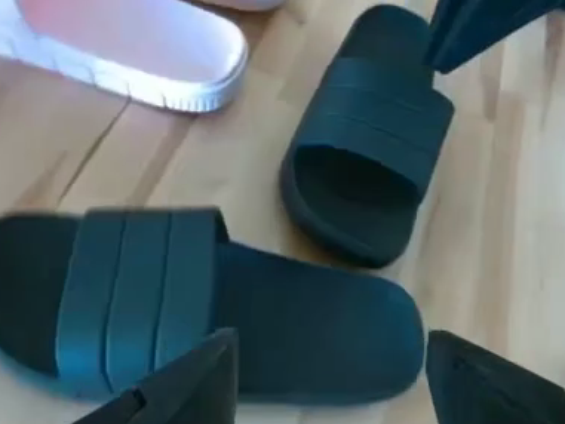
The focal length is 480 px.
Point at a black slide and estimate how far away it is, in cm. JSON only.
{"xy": [364, 151], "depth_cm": 28.9}
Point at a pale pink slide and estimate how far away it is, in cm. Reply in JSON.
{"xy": [140, 45], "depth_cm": 31.4}
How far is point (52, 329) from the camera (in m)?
0.222
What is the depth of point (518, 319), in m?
0.331
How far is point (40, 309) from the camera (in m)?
0.225
